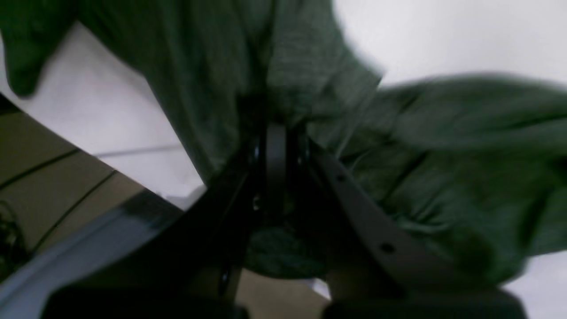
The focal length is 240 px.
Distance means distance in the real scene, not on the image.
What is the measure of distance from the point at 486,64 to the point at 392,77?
0.049 meters

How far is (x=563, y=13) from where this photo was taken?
0.114 meters

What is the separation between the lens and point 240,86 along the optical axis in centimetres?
13.8

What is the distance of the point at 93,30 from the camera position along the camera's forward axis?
0.155m

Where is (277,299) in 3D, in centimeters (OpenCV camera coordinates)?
(-3.2, 69.5, 120.3)

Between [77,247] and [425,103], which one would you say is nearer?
[425,103]

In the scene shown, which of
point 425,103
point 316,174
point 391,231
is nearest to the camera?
point 391,231

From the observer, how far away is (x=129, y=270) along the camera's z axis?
4.9cm

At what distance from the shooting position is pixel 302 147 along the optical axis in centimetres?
9.6

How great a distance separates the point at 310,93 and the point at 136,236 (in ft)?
0.663

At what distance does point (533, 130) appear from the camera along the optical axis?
128 mm

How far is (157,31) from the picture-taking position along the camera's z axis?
149mm

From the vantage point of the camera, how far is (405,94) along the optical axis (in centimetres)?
12.8

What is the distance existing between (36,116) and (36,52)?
0.165 ft

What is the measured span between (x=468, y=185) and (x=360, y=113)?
0.077 meters

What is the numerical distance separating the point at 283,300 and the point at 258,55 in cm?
130.8

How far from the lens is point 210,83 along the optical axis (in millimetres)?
142

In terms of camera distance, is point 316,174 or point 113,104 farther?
point 113,104

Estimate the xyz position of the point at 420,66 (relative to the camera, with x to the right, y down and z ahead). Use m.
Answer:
(0.074, -0.051, 0.132)

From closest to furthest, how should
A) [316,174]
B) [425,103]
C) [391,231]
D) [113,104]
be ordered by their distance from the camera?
[391,231] < [316,174] < [425,103] < [113,104]

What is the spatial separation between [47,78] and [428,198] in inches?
10.68

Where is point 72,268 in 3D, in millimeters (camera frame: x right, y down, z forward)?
(-165, 84, 186)

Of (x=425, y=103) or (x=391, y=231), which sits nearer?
(x=391, y=231)
